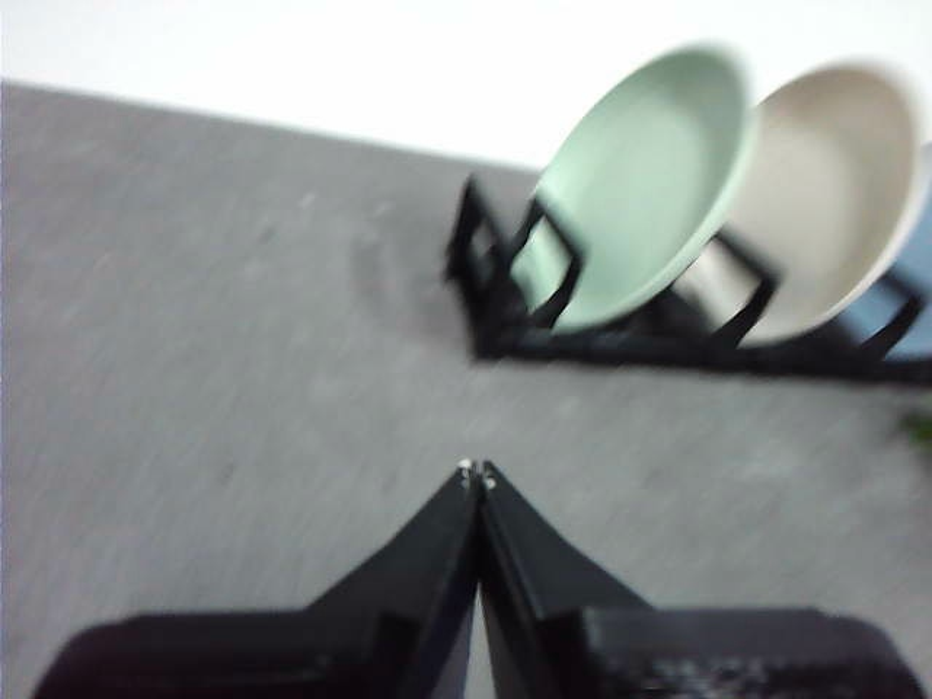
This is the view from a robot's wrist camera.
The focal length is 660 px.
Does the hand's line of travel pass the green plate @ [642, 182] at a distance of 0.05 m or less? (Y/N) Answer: N
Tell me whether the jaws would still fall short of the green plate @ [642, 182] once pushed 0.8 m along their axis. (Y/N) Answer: N
